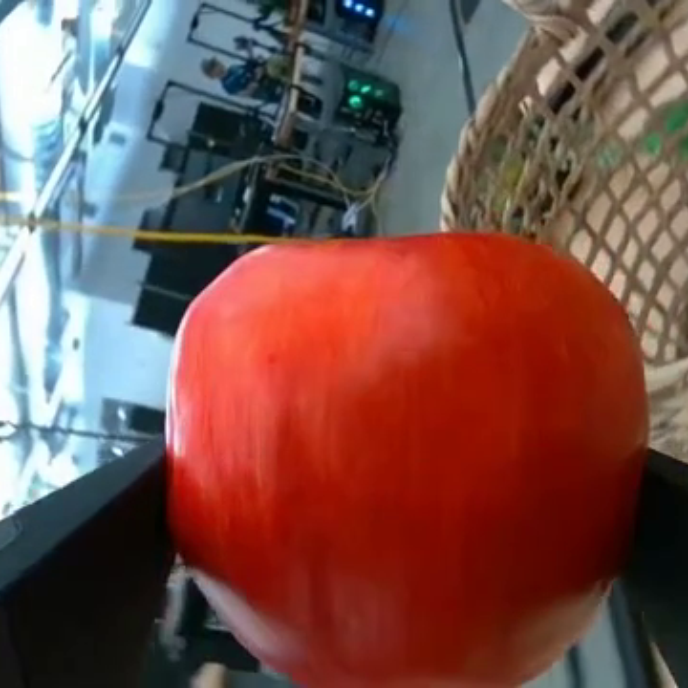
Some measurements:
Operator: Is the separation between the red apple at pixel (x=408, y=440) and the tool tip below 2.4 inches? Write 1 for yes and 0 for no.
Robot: 1
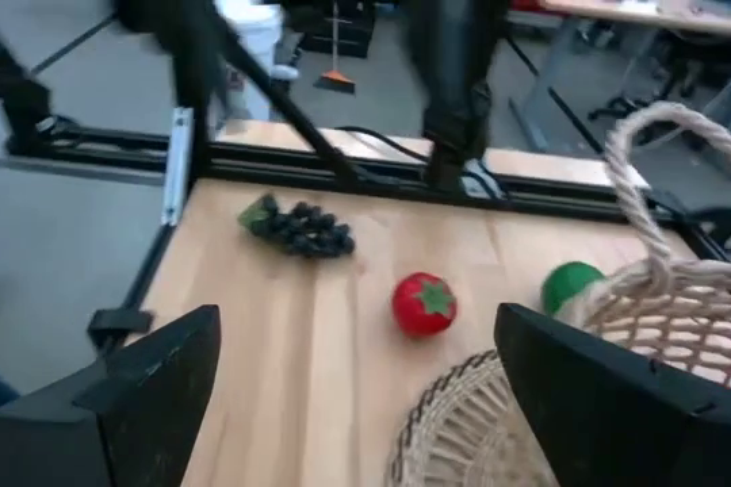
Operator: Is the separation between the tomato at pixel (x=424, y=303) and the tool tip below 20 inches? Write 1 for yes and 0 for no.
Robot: 1
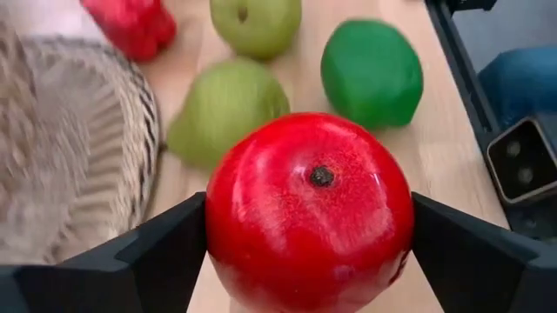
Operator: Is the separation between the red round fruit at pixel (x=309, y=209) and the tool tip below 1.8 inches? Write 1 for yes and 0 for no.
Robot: 1
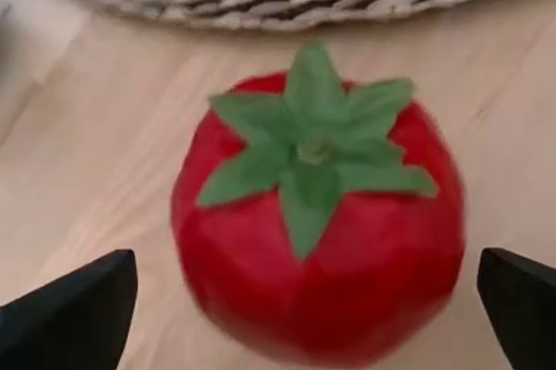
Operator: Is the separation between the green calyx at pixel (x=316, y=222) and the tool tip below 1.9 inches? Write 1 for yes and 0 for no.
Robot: 1
